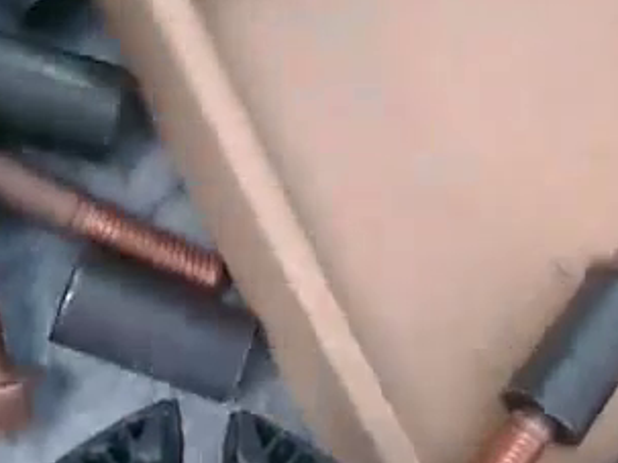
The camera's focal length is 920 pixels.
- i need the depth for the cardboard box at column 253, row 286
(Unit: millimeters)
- 170 mm.
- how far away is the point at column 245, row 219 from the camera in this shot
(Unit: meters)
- 0.155 m.
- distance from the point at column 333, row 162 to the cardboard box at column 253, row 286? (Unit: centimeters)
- 4.7 cm.
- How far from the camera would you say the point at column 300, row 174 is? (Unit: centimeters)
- 20.3 cm.
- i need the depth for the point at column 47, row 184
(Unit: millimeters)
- 173 mm.
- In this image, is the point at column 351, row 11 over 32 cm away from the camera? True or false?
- False.
